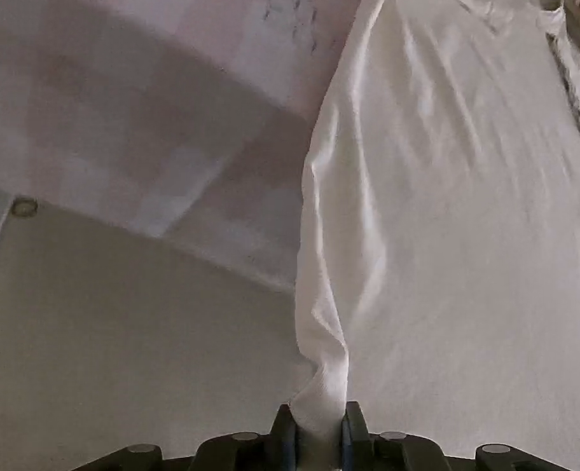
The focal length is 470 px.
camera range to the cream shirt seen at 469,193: 9.5 in
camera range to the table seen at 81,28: 5.8 in
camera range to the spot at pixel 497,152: 10.9 in
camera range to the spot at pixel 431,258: 8.0 in
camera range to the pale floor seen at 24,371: 27.2 in
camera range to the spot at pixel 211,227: 9.4 in
